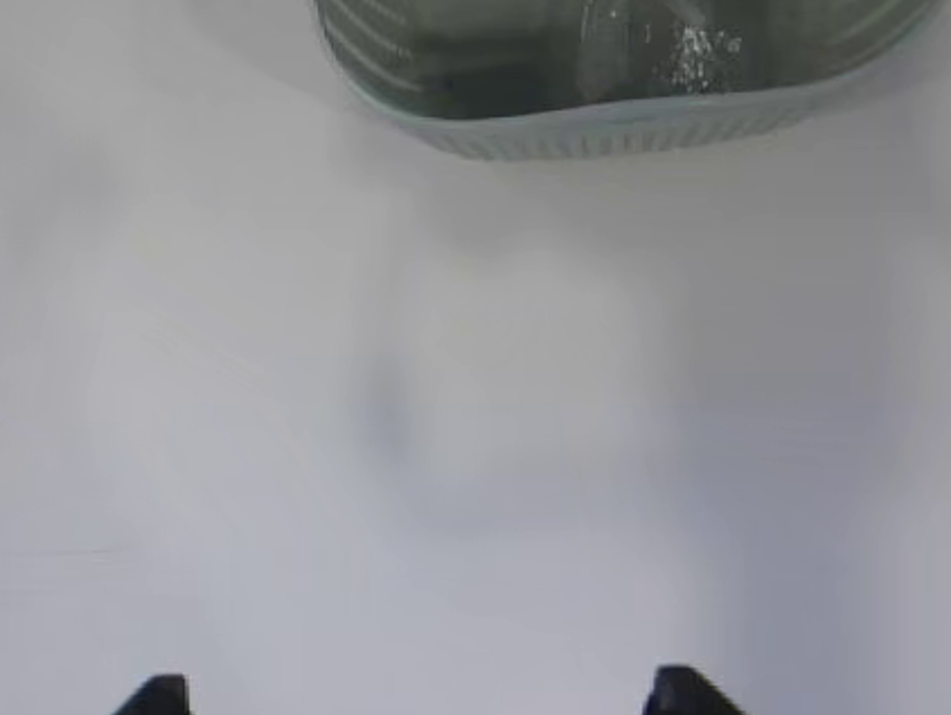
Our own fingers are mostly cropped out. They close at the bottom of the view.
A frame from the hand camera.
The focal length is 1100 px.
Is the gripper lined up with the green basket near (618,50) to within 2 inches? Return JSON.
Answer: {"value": false}
